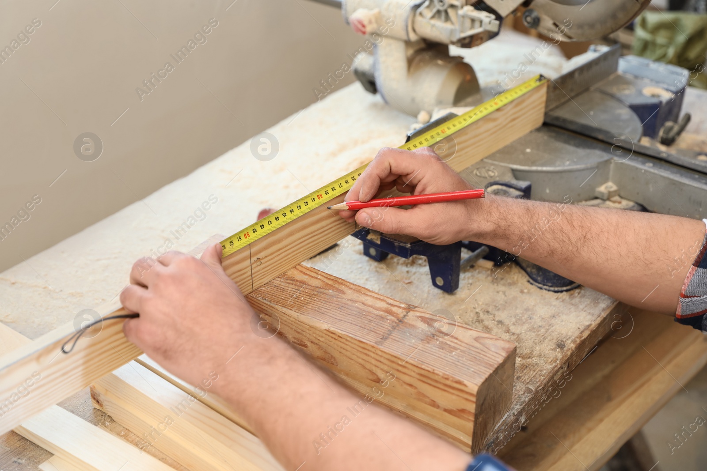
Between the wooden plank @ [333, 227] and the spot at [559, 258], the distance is 23.4 centimeters.
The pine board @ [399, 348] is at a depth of 75.9 centimeters.
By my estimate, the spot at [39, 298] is 99.7 centimeters from the camera.
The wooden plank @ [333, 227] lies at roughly 88.3 centimeters from the camera.
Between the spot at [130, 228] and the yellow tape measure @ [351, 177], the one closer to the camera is the yellow tape measure @ [351, 177].
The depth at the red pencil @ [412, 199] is 84.1 centimeters.
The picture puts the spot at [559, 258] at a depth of 89.2 centimeters.
